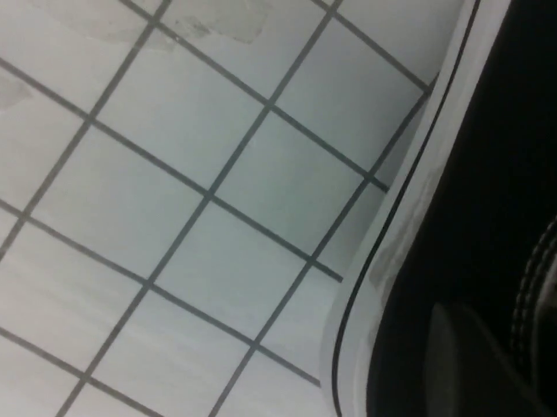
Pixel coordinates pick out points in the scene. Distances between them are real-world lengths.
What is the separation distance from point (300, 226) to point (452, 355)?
111 millimetres

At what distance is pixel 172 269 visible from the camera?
19.4 centimetres

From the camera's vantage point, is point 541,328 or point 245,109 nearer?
point 541,328

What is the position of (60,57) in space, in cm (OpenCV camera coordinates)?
(-7.3, -5.1, 17.8)

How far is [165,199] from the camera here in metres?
0.19

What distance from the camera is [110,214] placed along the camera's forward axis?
0.615ft

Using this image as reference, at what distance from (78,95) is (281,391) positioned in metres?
0.13

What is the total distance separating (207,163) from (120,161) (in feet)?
0.10

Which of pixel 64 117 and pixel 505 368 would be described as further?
pixel 64 117

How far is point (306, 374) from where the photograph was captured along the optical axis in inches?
8.23

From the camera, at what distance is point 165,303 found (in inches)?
7.66

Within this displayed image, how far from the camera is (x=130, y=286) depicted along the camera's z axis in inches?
7.53

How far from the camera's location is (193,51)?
186 mm

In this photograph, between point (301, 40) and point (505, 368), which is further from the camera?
point (301, 40)

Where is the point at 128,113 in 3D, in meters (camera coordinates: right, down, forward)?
(-0.052, -0.033, 0.184)

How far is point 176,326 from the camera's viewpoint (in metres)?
0.20

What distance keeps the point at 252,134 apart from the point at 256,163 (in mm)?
11

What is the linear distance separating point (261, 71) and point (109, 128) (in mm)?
58

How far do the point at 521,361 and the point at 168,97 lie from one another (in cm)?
13.8

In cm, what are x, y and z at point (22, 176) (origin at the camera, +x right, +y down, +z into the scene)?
(-8.7, -1.1, 18.0)

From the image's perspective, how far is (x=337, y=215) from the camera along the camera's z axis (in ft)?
0.67
